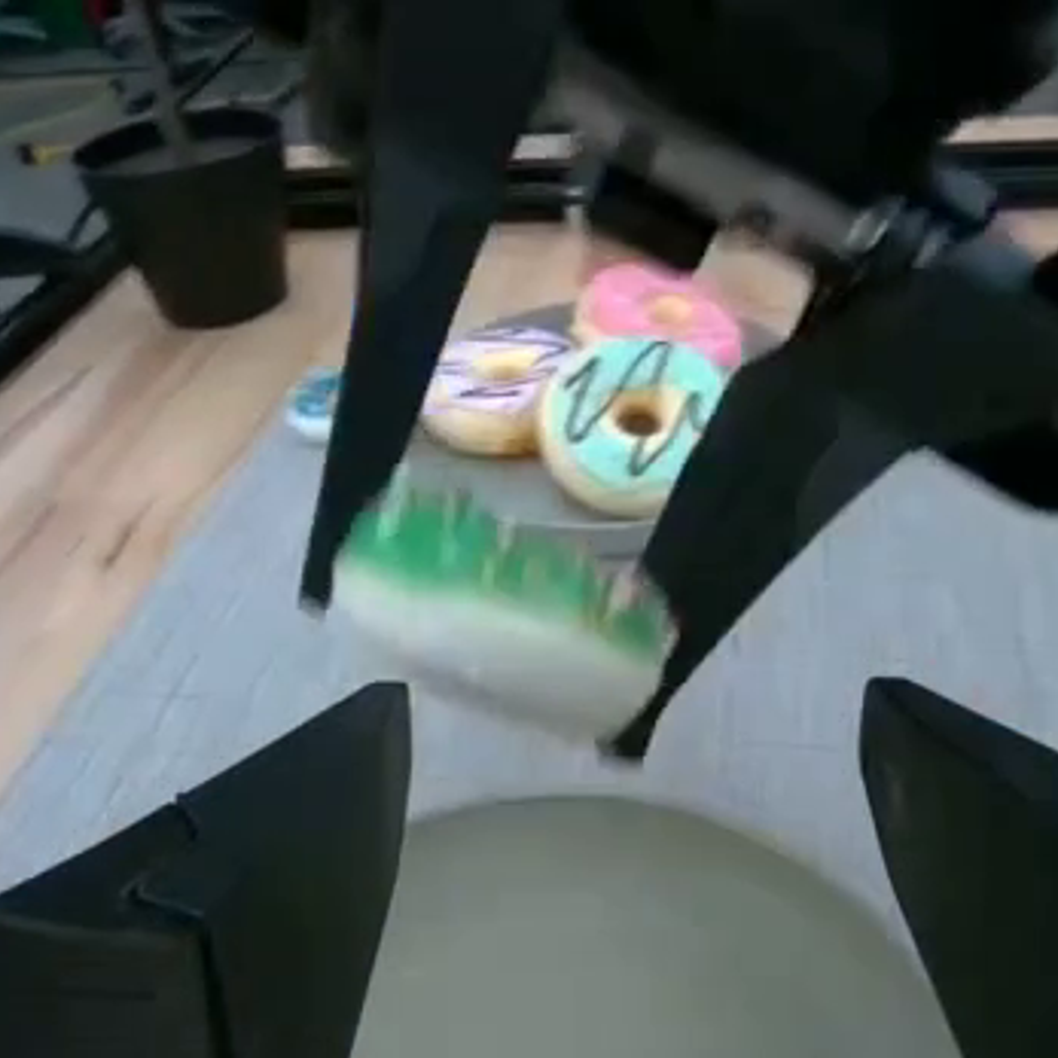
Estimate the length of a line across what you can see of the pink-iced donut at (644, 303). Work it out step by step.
Physical span ≈ 7.7 cm
Opposite edges: (581, 298), (740, 326)
Apparent span = √((740 − 581)² + (326 − 298)²) = 161 px
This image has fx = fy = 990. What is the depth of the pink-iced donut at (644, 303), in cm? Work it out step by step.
Depth = focal length × physical span / apparent span = 990 × 7.7 / 161 = 47.3 cm
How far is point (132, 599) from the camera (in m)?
0.398
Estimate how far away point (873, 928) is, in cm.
24.0
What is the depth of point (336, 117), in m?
0.140
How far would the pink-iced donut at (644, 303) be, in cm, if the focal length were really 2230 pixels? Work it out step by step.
Depth = focal length × physical span / apparent span = 2230 × 7.7 / 161 = 106.7 cm
